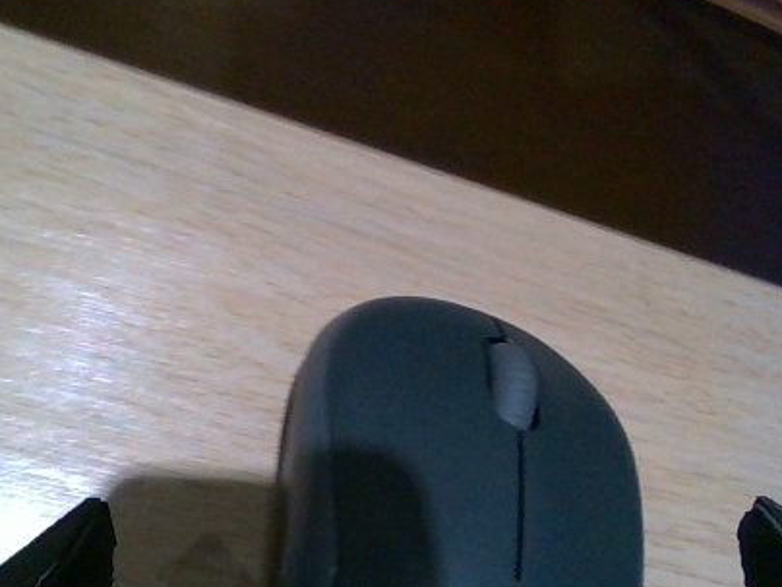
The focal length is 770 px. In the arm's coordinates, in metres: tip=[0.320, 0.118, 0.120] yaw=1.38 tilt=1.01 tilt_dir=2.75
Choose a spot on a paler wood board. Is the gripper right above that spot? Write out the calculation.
Paler wood board: pixel (30, 270)
Spot straight below the gripper: (417, 529)
Offset right in the image ≈ -0.057 m
Offset up in the image ≈ 0.043 m
Image right, in the arm's axes = (cos(yaw), sin(yaw)) = (cos(1.38), sin(1.38)) = (0.190, 0.982)
Image up, in the arm's axes = (-sin(yaw), cos(yaw)) = (-0.982, 0.190)
Move = offset right * image right + offset up * image up = -0.057 * (0.190, 0.982) + 0.043 * (-0.982, 0.190) = (-0.053, -0.048) m
Goal = tip + move = (0.320, 0.118) + (-0.053, -0.048) = (0.267, 0.070) m
Length of the move = sqrt((-0.053)^2 + (-0.048)^2) = 0.072 m
Lined up (within 0.02 m)? 0.072 >= 0.02, so no
